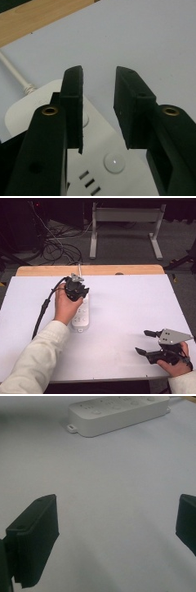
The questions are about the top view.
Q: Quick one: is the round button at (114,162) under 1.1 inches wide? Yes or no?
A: yes
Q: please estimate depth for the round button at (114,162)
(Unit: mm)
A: Estimated at 135 millimetres.
